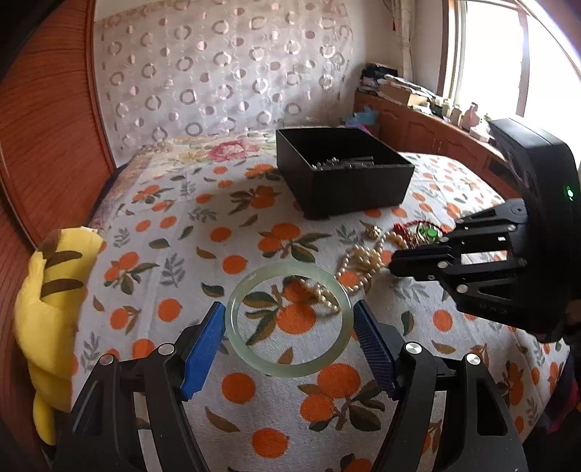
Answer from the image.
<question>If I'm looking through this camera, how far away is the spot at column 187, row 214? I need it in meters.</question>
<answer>Approx. 0.231 meters.</answer>
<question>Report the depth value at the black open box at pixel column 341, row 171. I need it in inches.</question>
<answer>Approx. 7.5 inches.</answer>
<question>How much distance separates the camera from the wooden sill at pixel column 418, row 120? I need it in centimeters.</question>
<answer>Approx. 126.0 centimeters.</answer>
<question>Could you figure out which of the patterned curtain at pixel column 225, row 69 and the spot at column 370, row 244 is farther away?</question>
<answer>The patterned curtain at pixel column 225, row 69.</answer>
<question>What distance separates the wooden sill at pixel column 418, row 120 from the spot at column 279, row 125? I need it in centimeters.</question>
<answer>Approx. 126.6 centimeters.</answer>
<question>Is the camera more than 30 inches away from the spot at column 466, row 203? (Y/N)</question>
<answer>N.</answer>
